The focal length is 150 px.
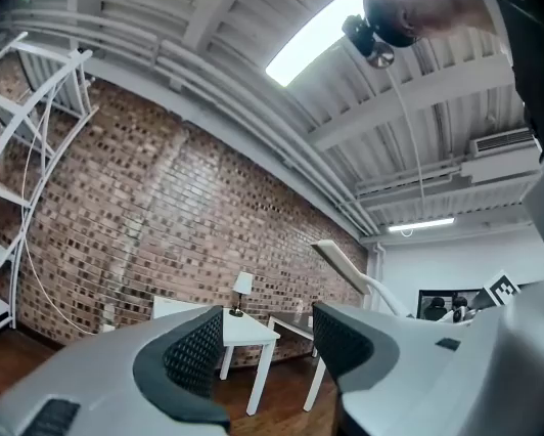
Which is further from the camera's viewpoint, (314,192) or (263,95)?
(314,192)

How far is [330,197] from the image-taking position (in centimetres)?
242.8

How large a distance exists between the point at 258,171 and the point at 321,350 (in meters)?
1.905

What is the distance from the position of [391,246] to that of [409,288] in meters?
1.213

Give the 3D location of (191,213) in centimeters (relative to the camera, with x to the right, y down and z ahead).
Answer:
(-70.9, -4.7, 127.6)

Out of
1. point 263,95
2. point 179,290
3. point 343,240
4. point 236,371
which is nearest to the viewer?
point 179,290

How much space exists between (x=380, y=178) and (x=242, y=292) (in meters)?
2.709

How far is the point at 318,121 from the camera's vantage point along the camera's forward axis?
1.774 metres

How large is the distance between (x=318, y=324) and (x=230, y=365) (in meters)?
1.872

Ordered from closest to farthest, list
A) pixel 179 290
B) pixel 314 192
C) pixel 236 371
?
1. pixel 179 290
2. pixel 236 371
3. pixel 314 192

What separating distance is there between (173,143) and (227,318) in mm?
1614

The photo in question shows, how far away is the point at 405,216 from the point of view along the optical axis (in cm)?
312.5

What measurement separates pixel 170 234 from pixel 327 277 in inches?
95.27

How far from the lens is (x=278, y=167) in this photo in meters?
2.098

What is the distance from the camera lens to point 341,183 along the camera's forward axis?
6.927 feet

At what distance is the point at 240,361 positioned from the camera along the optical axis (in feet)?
4.087

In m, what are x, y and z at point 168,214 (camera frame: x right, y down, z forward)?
(-0.862, -0.040, 1.145)

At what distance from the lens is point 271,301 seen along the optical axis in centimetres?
165.4

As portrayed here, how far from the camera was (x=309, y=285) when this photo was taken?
213.0cm

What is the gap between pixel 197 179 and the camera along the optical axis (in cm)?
136.1

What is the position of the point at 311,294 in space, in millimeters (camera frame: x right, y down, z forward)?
(599, 1147, 2131)

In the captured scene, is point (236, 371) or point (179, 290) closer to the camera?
point (179, 290)

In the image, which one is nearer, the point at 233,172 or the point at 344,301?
the point at 233,172
